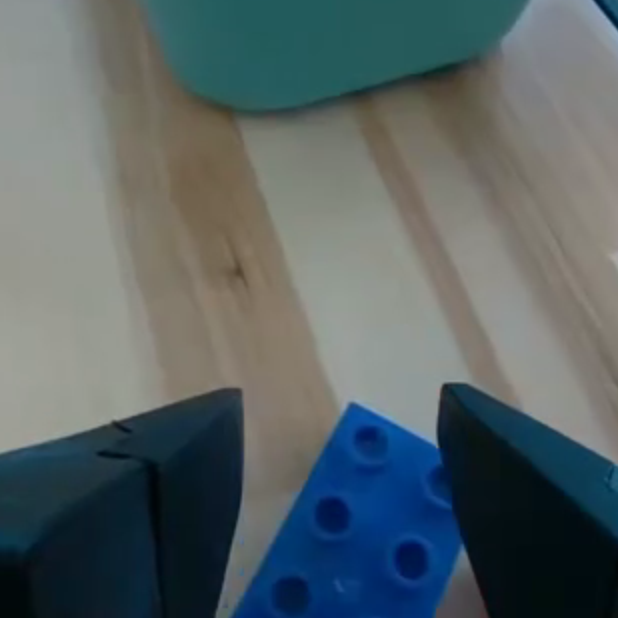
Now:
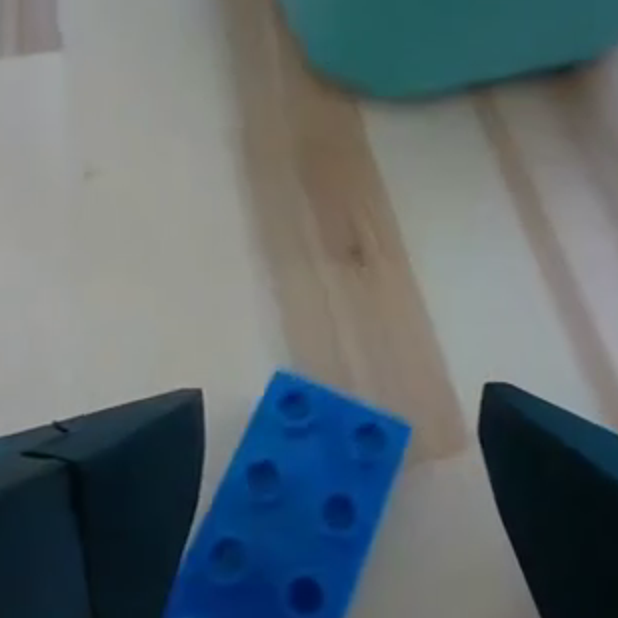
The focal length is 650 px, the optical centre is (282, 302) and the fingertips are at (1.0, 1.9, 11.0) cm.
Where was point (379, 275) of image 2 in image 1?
[259, 294]
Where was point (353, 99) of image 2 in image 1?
[228, 113]
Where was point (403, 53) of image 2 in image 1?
[266, 64]
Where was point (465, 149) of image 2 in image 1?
[347, 156]
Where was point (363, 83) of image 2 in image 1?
[234, 97]
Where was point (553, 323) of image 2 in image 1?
[439, 327]
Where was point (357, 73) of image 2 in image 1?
[225, 87]
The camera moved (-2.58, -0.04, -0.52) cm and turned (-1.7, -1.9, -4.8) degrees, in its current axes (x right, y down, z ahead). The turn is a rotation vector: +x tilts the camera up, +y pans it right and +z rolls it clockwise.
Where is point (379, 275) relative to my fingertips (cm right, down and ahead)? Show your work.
In image 1: (259, 294)
Lens distortion: small
Without the rotation = (259, 294) rotated by (1.7, 1.9, 4.8) degrees = (282, 274)
Shift in x = 282 - 379 = -97 px
Pixels from centre = 282 - 282 = 0 px
Depth = (focal length * move right - pixels from centre * move ahead) / shift = (650 * (-2.58) - 0 * (-0.52)) / (-97) = (-1677 - 0) / (-97) = -1677 / (-97) = 17.3 cm
Right of the camera = (x - centre x) * depth / focal length = (379 - 282) * 17.3 / 650 = 2.6 cm
Down from the camera = (y - centre y) * depth / focal length = (275 - 302) * 17.3 / 650 = -0.7 cm
From the fingertips = (right, down, depth) - fingertips = (2.6, -0.7, 17.3) - (1.0, 1.9, 11.0) = (1.6, -2.6, 6.3) cm
Between the fingers? no
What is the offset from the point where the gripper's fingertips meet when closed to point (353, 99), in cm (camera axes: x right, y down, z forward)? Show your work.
In image 1: (228, 113)
Lens distortion: small
Without the rotation = (228, 113) rotated by (1.7, 1.9, 4.8) degrees = (266, 89)
Shift in x = 266 - 353 = -87 px
Pixels from centre = 266 - 282 = -16 px
Depth = (focal length * move right - pixels from centre * move ahead) / shift = (650 * (-2.58) - (-16) * (-0.52)) / (-87) = (-1677 - 8.32) / (-87) = -1685.32 / (-87) = 19.4 cm
Right of the camera = (x - centre x) * depth / focal length = (353 - 282) * 19.4 / 650 = 2.1 cm
Down from the camera = (y - centre y) * depth / focal length = (99 - 302) * 19.4 / 650 = -6.1 cm
From the fingertips = (right, down, depth) - fingertips = (2.1, -6.1, 19.4) - (1.0, 1.9, 11.0) = (1.1, -8.0, 8.4) cm
Between the fingers? no
